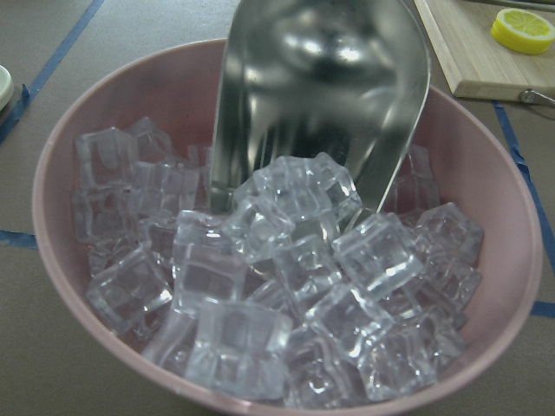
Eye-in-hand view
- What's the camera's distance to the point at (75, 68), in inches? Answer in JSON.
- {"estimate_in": 13.7}
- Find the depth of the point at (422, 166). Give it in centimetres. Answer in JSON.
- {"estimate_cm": 22.8}
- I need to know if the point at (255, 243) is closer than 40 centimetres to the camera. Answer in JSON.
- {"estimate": true}
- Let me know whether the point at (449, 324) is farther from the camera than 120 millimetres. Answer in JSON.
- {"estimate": true}
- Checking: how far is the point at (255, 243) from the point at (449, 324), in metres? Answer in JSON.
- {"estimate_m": 0.089}
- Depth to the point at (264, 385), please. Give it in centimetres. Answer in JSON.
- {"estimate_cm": 13.9}
